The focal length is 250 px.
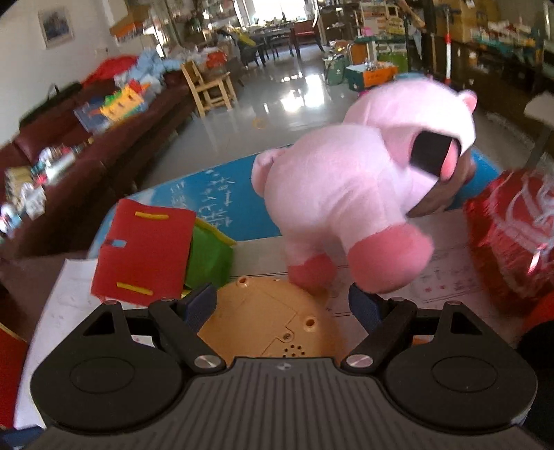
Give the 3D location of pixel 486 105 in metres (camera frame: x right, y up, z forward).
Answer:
(1.300, 0.761, 1.146)

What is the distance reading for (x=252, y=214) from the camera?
10.76 inches

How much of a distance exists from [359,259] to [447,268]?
118 mm

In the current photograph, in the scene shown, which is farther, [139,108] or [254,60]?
[254,60]

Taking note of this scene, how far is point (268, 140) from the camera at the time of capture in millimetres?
1567

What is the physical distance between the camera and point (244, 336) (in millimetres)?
110

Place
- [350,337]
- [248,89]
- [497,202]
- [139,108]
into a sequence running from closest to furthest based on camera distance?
1. [497,202]
2. [350,337]
3. [139,108]
4. [248,89]

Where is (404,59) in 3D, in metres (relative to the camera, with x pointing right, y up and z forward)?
(1.039, 1.428, 1.737)

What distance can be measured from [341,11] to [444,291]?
2956mm

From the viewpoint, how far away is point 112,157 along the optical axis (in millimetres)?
1158

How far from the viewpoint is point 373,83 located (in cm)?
171.4

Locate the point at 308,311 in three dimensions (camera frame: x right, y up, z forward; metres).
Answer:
(0.011, -0.041, 0.115)

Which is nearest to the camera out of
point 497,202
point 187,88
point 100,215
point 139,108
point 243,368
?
point 243,368

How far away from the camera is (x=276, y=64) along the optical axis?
352.6cm

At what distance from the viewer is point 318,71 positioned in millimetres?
2697

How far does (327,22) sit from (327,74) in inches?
93.58

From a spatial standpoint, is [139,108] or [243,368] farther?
[139,108]

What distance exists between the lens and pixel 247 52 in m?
3.483

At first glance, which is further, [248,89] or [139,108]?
[248,89]

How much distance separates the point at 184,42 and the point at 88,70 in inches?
85.68

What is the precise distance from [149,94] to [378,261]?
2.056m

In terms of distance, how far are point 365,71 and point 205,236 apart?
2016 millimetres

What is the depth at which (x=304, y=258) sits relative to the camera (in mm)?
154
